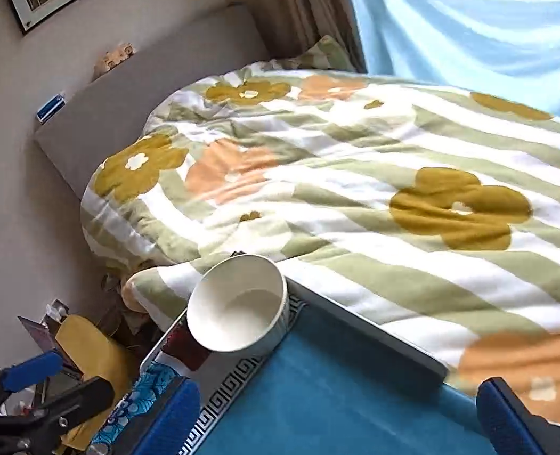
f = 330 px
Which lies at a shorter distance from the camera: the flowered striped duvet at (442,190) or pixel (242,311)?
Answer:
pixel (242,311)
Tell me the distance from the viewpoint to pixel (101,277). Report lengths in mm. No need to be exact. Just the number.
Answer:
1254
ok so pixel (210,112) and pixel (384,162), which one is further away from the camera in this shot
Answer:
pixel (210,112)
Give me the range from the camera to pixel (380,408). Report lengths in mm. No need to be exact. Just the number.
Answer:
248
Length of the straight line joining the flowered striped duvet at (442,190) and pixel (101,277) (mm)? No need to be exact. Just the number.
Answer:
1310
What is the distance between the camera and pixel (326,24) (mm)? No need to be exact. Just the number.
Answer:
1242
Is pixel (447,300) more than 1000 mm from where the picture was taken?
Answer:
No
